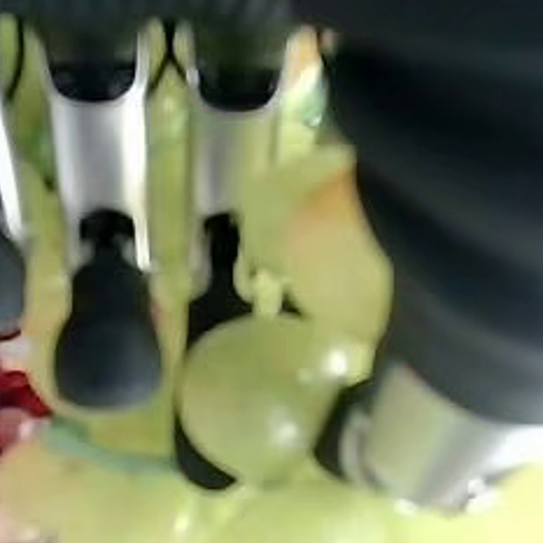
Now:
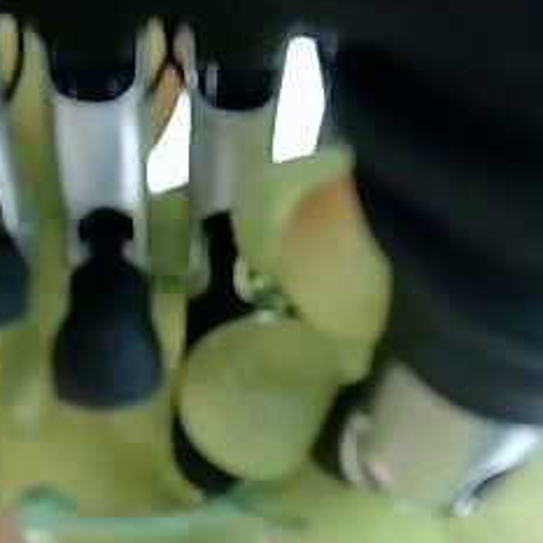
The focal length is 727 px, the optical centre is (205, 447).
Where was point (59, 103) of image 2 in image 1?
on the gripper
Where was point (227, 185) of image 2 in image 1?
moved
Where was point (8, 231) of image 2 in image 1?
on the gripper
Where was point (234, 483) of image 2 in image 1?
on the gripper
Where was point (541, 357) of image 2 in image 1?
on the gripper
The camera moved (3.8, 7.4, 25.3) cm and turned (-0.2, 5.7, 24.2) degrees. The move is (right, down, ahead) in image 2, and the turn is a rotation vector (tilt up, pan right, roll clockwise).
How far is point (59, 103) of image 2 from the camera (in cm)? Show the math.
In image 1: it moves with the camera, so can't triangulate
Estimated depth ≈ 10.3 cm
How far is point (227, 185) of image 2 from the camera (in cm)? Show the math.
In image 1: it moved, so can't triangulate
Estimated depth ≈ 11.8 cm
